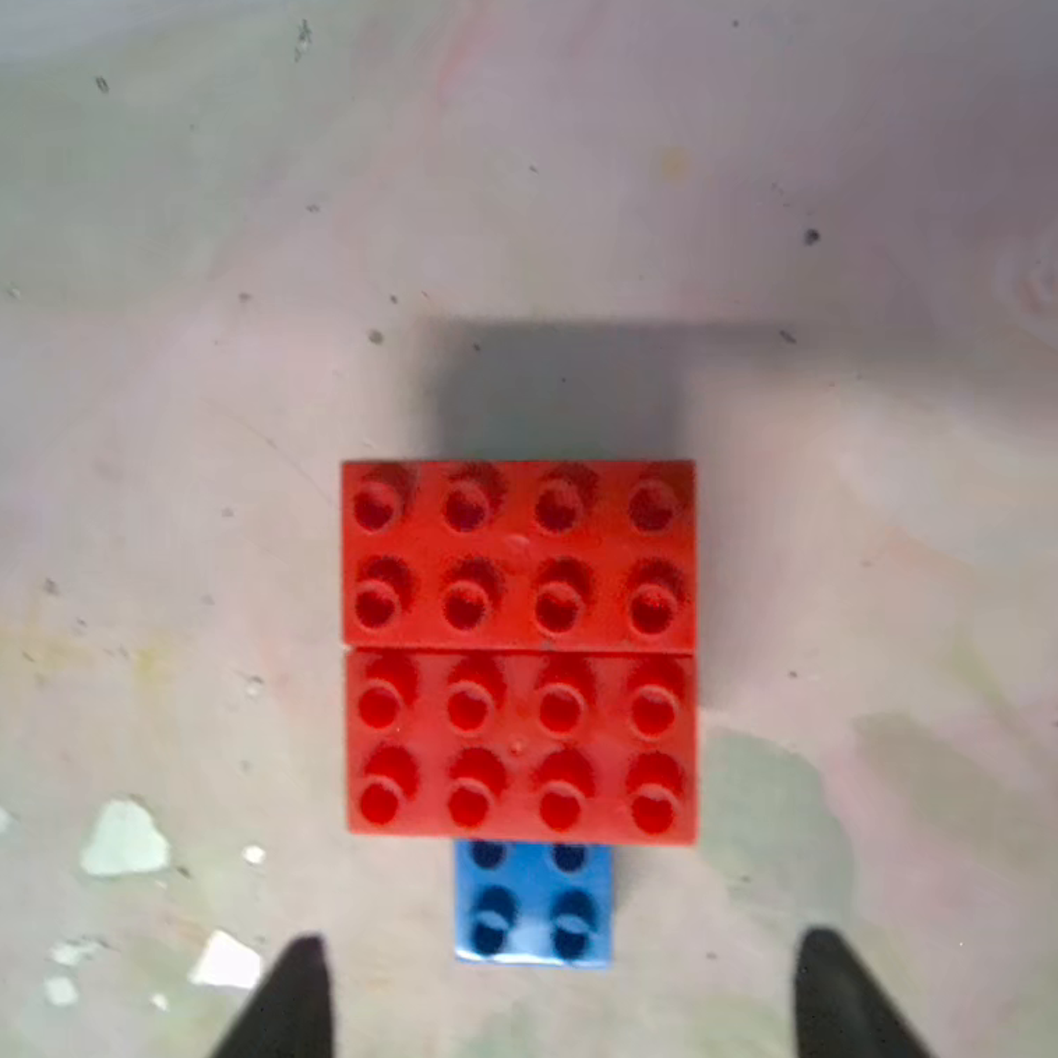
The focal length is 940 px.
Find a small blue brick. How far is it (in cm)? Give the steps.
Position in the image: (531, 900)
Edge pixels: (455, 903), (612, 907)
Apparent size = √((612 − 455)² + (907 − 903)²) = 157 px
True size ≈ 3.0 cm
Distance from the camera = focal length × true size / apparent size = 940 × 3.0 / 157 = 18.0 cm
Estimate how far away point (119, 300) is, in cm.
21.7
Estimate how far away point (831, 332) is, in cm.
19.9
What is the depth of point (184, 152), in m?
0.21
